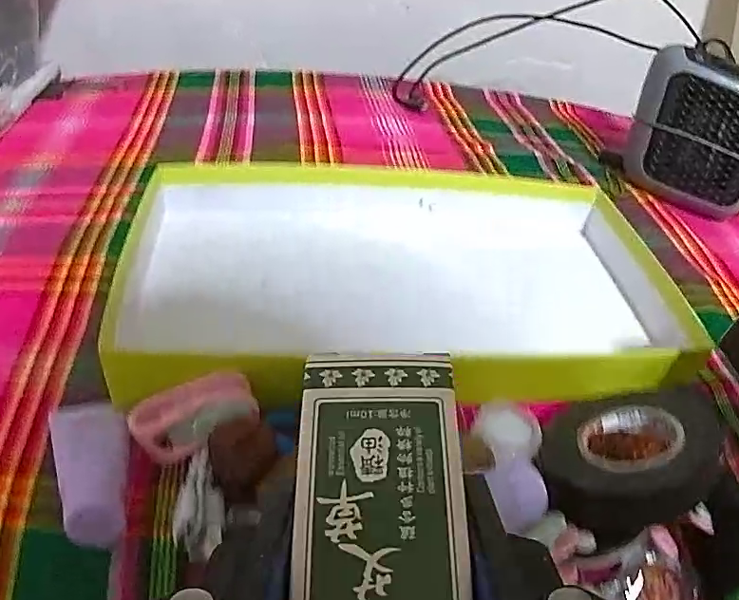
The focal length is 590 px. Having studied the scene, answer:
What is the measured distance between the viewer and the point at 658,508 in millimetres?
175

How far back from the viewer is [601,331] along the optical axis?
0.300m

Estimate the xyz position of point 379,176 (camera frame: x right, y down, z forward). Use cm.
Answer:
(0.6, -7.3, 33.9)

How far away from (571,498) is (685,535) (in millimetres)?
65

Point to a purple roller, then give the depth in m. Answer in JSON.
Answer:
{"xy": [89, 475], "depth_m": 0.177}

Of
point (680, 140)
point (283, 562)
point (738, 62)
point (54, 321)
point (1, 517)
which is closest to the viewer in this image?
point (283, 562)

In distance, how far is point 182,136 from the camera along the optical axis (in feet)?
1.405

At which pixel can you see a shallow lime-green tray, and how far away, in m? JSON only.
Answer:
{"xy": [282, 380], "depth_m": 0.221}

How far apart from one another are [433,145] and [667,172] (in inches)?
7.68

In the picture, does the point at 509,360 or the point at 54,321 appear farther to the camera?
the point at 54,321

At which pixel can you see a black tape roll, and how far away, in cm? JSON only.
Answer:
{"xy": [634, 451], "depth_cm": 19.7}

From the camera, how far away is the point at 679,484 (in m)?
0.174

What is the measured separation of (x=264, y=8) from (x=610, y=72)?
18.32 inches

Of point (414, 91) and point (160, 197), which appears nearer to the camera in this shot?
point (160, 197)

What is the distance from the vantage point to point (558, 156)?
0.482 meters

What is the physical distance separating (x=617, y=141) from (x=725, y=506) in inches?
17.36

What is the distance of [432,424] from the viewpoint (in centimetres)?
11.0

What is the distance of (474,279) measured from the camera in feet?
1.041

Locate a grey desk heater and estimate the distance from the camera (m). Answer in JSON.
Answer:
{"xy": [705, 138], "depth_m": 0.402}

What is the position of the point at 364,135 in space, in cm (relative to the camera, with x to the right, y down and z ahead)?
(-0.4, -13.2, 45.4)

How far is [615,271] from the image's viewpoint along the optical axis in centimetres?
33.8
